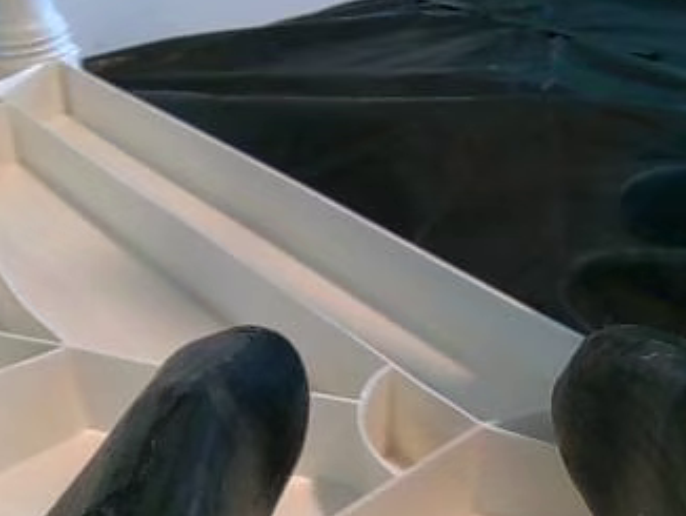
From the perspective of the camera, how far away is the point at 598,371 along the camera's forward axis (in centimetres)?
9.0

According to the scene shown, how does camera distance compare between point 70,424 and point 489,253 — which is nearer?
point 70,424

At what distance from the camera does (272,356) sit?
94mm

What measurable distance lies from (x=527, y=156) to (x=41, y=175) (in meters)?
0.25

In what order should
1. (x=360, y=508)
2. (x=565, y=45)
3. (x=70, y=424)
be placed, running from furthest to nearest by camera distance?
(x=565, y=45), (x=70, y=424), (x=360, y=508)

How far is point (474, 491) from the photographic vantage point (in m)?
0.22

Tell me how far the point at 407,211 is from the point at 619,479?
326mm

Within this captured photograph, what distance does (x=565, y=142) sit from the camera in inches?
19.06

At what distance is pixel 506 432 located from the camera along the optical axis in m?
0.21

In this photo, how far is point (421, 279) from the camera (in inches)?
11.74

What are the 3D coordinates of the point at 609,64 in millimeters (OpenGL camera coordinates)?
(188, 136, -610)

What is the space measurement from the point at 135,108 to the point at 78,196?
64 mm

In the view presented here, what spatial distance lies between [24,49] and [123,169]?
0.563 ft

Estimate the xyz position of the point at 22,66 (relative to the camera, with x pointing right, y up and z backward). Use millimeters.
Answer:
(-197, 117, -542)

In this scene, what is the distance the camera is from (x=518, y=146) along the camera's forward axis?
19.04 inches

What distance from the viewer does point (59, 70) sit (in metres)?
0.51

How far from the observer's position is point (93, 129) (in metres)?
0.48

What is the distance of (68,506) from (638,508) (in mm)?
51

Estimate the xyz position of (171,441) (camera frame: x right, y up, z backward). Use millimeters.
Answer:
(-14, -15, -71)

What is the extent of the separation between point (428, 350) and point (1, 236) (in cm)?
20.9

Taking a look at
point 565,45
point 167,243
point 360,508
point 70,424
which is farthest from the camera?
point 565,45

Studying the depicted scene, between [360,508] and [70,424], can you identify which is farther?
[70,424]
